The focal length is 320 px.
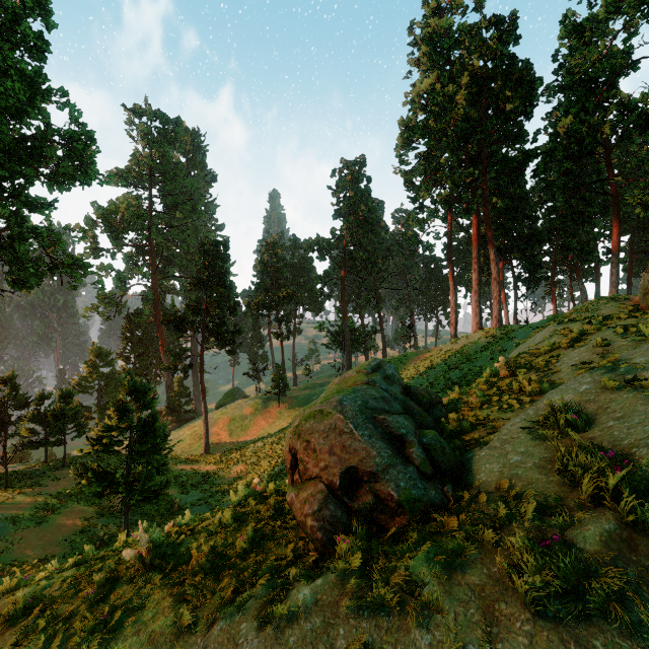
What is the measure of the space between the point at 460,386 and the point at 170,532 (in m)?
18.0

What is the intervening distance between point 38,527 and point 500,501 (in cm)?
2384

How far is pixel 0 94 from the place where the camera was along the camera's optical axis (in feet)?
61.1

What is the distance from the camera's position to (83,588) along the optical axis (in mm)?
5434

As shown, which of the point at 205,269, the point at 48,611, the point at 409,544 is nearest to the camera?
the point at 409,544

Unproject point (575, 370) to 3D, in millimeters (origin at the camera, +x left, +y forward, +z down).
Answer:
(-6471, 8367, 1190)

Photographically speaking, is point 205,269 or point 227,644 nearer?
point 227,644

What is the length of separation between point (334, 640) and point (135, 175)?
70.4m

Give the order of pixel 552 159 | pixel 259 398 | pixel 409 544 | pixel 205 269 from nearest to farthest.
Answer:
pixel 409 544 → pixel 552 159 → pixel 205 269 → pixel 259 398

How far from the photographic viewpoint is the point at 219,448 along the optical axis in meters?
36.8

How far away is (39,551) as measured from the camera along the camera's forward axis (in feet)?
52.3

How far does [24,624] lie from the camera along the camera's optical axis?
17.4 ft

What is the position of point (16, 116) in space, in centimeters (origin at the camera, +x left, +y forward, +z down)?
(2186, 2305, -1480)

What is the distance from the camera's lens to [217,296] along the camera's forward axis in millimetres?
37406

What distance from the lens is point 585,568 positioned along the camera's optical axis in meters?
3.10

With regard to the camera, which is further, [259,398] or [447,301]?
[447,301]

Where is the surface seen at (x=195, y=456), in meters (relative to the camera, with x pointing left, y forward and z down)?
(13.66, 34.28, 13.98)

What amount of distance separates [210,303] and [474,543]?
35226 millimetres

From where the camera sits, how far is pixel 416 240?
164 feet

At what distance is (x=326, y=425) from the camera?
591 centimetres

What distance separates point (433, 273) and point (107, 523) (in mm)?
64700

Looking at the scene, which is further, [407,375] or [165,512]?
[407,375]

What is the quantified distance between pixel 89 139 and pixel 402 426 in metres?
31.4
